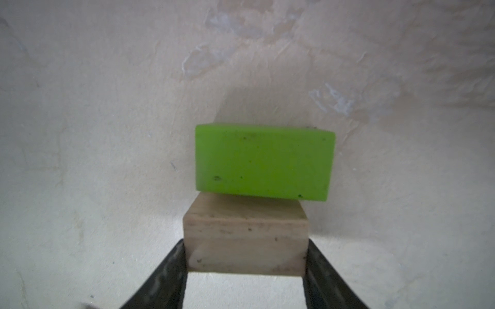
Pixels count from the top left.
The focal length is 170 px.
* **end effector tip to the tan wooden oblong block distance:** 0.02 meters
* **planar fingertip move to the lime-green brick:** right 0.00 meters and up 0.05 meters
